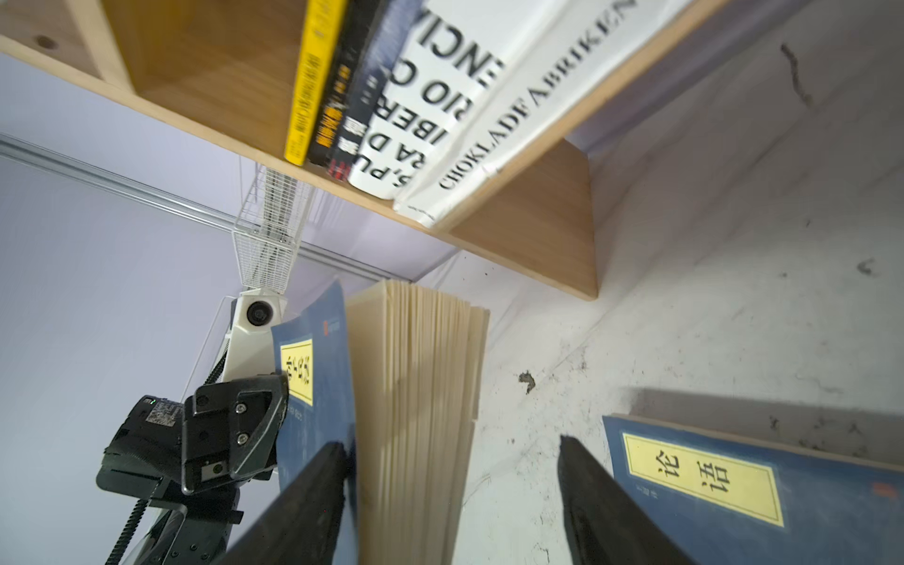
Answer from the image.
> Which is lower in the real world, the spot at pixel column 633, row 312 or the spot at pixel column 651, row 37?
spot at pixel column 633, row 312
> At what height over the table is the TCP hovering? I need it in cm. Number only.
24.8
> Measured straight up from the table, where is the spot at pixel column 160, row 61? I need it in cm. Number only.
41.2
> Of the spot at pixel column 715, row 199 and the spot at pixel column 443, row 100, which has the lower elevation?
spot at pixel column 715, row 199
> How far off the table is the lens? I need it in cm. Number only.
30.1
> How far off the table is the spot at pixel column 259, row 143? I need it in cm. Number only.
34.8
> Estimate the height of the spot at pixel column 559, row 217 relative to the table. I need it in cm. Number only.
6.0
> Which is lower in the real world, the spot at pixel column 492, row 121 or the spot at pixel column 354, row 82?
spot at pixel column 492, row 121
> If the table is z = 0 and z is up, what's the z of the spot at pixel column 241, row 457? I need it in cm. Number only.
29.7
